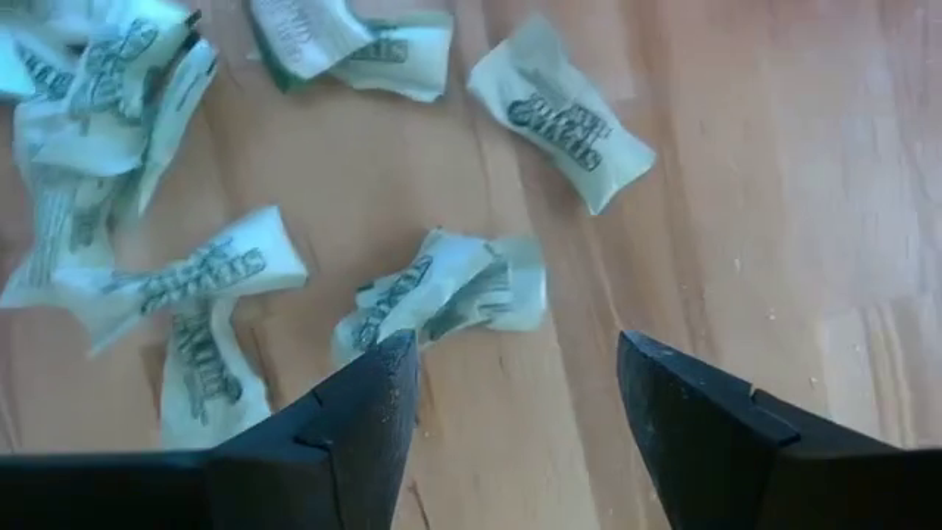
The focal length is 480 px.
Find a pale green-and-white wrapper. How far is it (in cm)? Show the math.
Location: (537, 94)
Edges: (499, 45), (623, 187)
Size in the image = √((623 - 499)² + (187 - 45)²) = 189 px
Real size ≈ 6.1 cm
Depth = focal length · real size / size in the image = 480 · 6.1 / 189 = 15.5 cm
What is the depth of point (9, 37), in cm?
13.8
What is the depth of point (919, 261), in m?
0.164
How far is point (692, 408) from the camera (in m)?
0.076
